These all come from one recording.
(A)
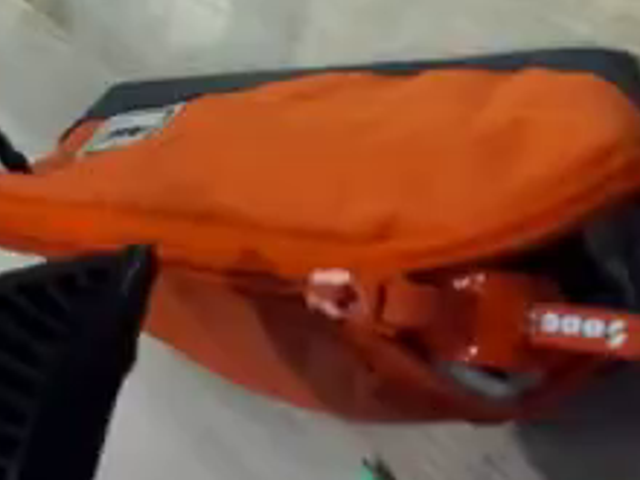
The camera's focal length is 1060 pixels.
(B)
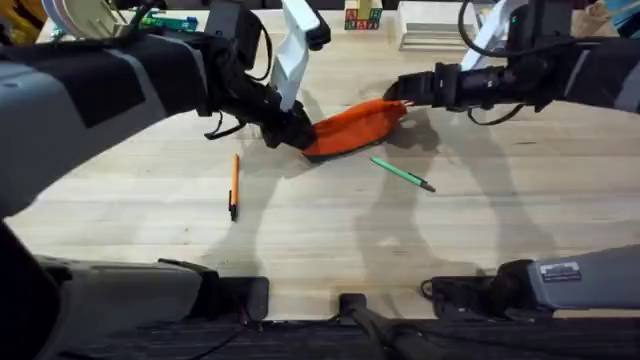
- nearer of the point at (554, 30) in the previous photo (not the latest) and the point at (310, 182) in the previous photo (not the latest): point at (310, 182) in the previous photo (not the latest)
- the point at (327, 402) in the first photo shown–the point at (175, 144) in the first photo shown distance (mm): 74
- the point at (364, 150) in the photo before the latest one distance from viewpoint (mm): 231
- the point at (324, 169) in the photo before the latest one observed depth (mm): 231
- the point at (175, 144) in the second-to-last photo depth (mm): 266
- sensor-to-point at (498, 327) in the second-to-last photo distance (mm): 198
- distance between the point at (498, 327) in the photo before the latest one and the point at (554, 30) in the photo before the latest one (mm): 110
